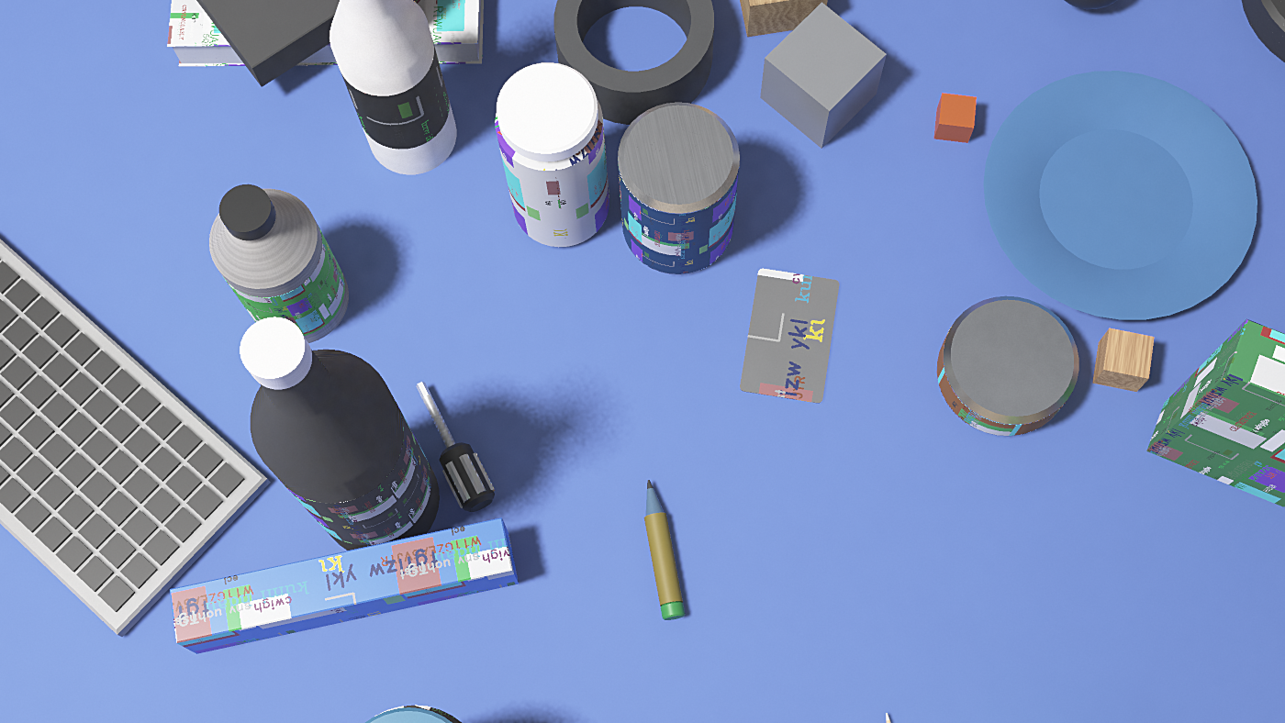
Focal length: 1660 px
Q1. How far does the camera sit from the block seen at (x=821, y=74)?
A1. About 1.080 m

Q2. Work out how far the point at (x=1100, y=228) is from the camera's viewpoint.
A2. About 1.100 m

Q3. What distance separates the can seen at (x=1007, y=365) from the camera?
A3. About 1.039 m

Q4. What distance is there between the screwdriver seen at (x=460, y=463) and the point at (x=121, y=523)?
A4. About 0.214 m

